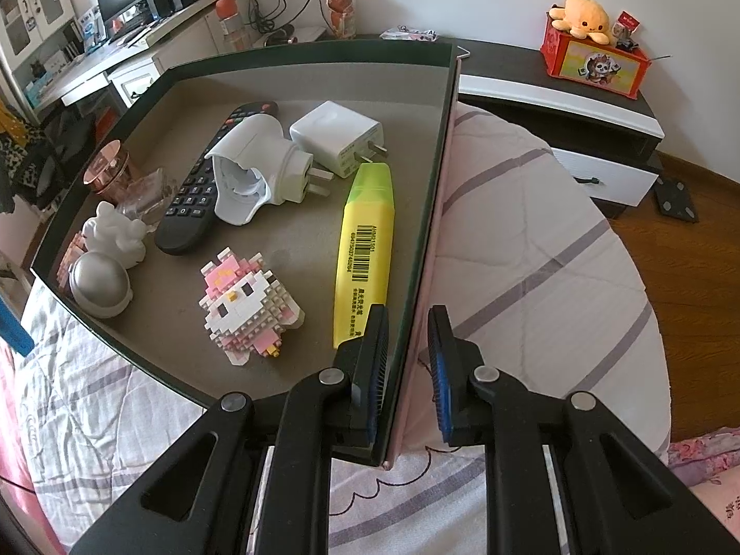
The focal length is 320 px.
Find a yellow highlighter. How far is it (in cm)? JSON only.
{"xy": [363, 253], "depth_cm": 15.0}
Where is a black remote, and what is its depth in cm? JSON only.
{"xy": [205, 190], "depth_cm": 17.3}
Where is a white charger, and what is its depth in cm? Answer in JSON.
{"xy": [337, 137], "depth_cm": 18.3}
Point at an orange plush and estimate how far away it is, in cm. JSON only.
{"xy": [583, 16], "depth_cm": 64.2}
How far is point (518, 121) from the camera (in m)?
0.841
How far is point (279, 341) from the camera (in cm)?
12.5
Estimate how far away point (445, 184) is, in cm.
18.8
